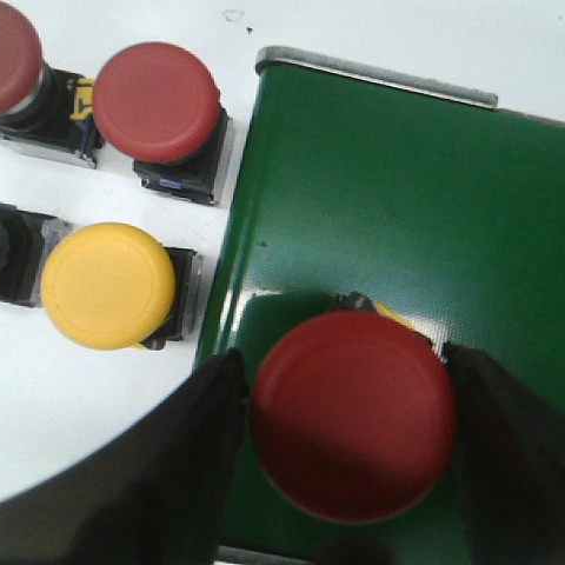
With image x growing to the right, if the target is the red button seen at x=353, y=417 and the gripper is at the yellow button seen at x=107, y=283, is the error (target x minus gripper x) negative or positive?
Answer:
positive
If a flash went off at the camera, which object would its light reach first, the yellow button seen at x=107, y=283 or the red button seen at x=353, y=417?
Answer:
the red button
If a torch held at the camera lights two identical objects, which ends up lit more weakly, the yellow button seen at x=107, y=283 or the red button seen at x=353, y=417?
Answer:
the yellow button
Would the NumPy slice img[:, img.shape[1] // 2:] include the yellow button seen at x=107, y=283?
Answer:
no
If you crop this photo a little at a time from the top edge, which of the yellow button seen at x=107, y=283 or the red button seen at x=353, y=417 gets cut off first?
Answer:
the yellow button
